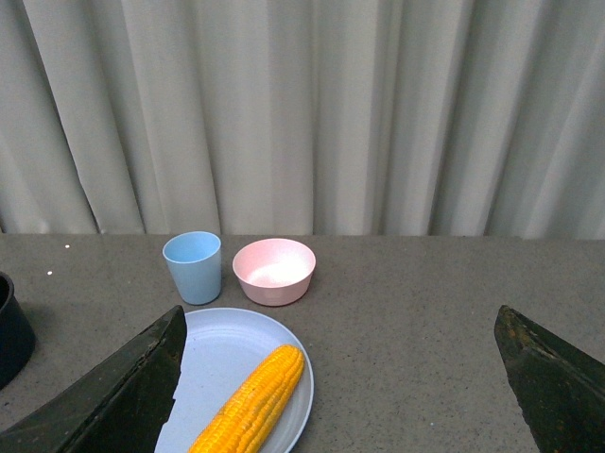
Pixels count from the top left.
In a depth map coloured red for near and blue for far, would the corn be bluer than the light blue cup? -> no
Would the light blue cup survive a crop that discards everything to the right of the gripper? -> yes
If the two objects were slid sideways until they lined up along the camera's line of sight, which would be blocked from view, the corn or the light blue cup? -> the light blue cup
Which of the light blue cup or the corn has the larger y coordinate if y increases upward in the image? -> the light blue cup
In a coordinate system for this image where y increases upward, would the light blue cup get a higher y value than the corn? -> yes
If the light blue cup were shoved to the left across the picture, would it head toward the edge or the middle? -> the edge
